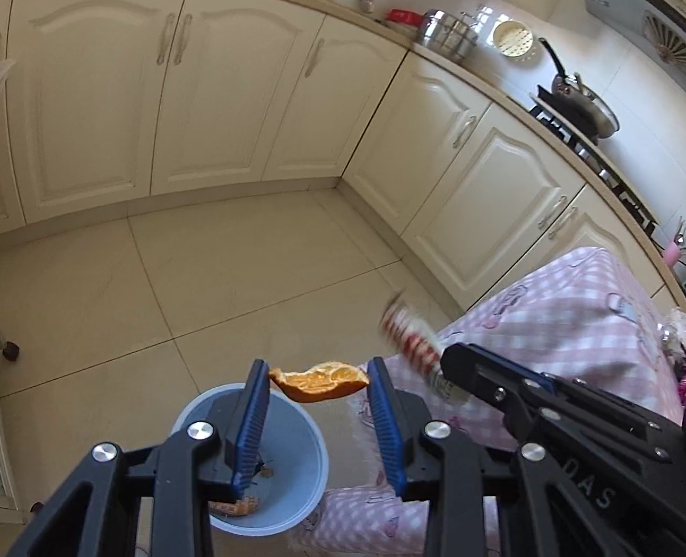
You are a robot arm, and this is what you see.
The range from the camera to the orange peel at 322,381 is 112 mm.
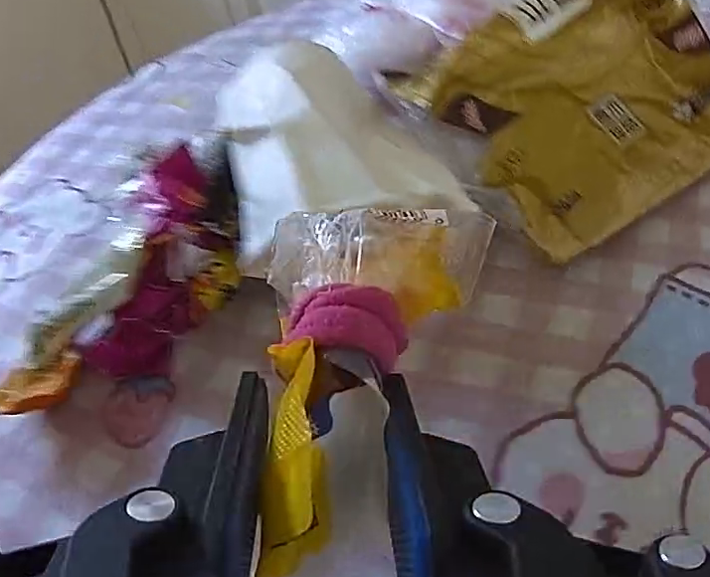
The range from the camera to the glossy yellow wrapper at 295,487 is 98 mm.
